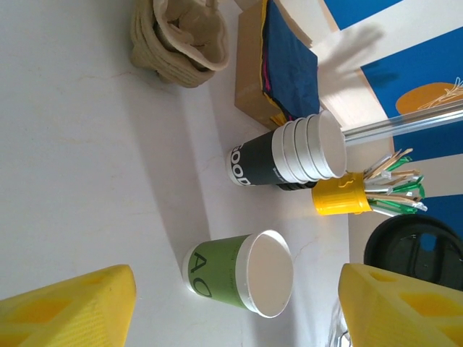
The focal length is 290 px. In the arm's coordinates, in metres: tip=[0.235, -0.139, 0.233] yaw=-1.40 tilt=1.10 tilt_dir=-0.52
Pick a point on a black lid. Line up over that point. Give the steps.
Black lid: at (394, 249)
Going straight down, the gripper lands at: (23, 271)
Error right in the picture ≈ 0.206 m
Error up in the picture ≈ 0.015 m
Picture right, in the arm's axes = (cos(yaw), sin(yaw)) = (cos(-1.40), sin(-1.40)) = (0.170, -0.985)
Picture up, in the arm's axes = (-sin(yaw), cos(yaw)) = (0.985, 0.170)
Move = error right * picture right + error up * picture up = 0.206 * (0.170, -0.985) + 0.015 * (0.985, 0.170) = (0.050, -0.200) m
Goal = tip + move = (0.235, -0.139) + (0.050, -0.200) = (0.285, -0.339) m
Distance to move = sqrt(0.050^2 + (-0.200)^2) = 0.206 m
Lined up before the move (within 0.02 m)? 0.206 >= 0.02, so no
